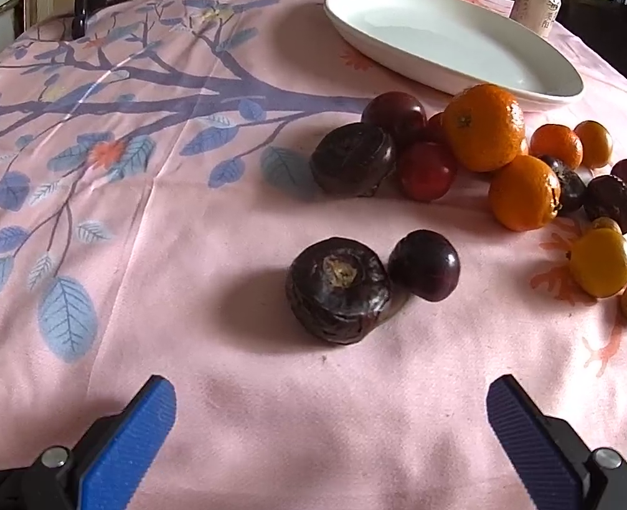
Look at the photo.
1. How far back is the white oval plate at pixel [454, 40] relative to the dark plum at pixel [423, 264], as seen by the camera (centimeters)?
It's 19.6 cm farther away.
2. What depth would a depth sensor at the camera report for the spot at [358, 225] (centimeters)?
Estimated at 18.1 cm.
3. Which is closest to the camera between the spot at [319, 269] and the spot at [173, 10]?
That would be the spot at [319, 269].
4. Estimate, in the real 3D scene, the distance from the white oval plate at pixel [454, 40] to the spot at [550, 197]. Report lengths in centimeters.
About 26.3 cm apart.
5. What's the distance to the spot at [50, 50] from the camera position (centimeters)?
Maybe 31.5 cm.
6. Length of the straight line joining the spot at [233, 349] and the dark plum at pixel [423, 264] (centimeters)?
roughly 7.8 cm
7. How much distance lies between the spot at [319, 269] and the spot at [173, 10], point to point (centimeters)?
approx 38.7 cm
